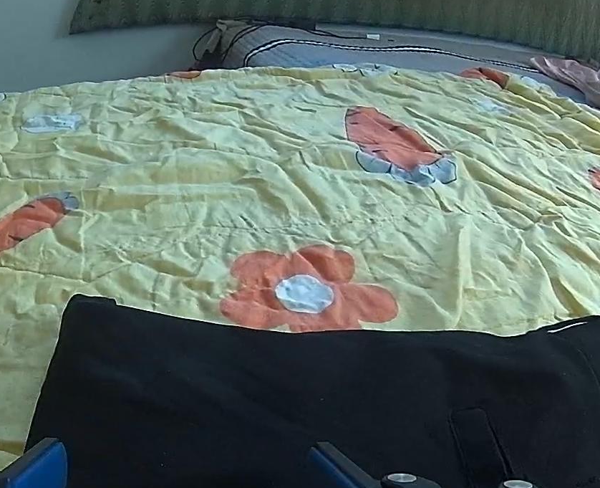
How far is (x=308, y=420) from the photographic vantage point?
0.19 meters

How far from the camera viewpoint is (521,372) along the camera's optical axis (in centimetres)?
21.6

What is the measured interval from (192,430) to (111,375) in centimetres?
4.1

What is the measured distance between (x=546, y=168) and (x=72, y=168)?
1.571 ft

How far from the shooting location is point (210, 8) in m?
1.34

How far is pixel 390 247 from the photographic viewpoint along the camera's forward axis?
1.152 ft

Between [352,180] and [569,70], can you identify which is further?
[569,70]

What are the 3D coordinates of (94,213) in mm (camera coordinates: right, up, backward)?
(-147, 25, -366)

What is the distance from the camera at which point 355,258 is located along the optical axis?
0.34 meters

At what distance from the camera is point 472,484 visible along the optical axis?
0.17m

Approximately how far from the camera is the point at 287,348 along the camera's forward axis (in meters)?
0.22

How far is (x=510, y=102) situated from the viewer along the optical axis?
0.77 m

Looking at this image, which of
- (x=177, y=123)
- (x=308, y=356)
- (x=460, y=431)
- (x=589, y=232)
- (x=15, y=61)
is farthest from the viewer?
(x=15, y=61)

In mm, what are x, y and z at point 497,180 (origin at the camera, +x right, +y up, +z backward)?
(186, 63, -474)

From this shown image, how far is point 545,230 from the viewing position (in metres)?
0.40

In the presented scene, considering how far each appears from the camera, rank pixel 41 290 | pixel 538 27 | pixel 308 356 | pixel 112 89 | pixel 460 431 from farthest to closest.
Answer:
pixel 538 27
pixel 112 89
pixel 41 290
pixel 308 356
pixel 460 431

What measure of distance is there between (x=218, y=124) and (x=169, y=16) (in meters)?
0.95

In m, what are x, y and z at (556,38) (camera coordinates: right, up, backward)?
(0.980, 0.781, -1.723)

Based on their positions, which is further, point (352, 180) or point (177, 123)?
point (177, 123)

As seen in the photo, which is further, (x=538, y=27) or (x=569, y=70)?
(x=538, y=27)

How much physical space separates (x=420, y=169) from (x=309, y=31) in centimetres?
101.0

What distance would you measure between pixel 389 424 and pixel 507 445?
0.05 m

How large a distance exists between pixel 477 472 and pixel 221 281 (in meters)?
0.18
